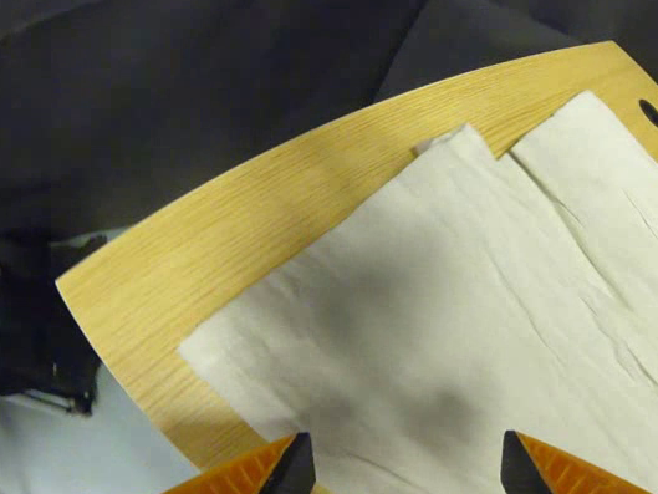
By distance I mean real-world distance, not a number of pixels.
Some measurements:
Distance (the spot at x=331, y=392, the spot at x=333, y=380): 8mm
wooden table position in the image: x=198, y=265
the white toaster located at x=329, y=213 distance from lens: No white toaster in this image
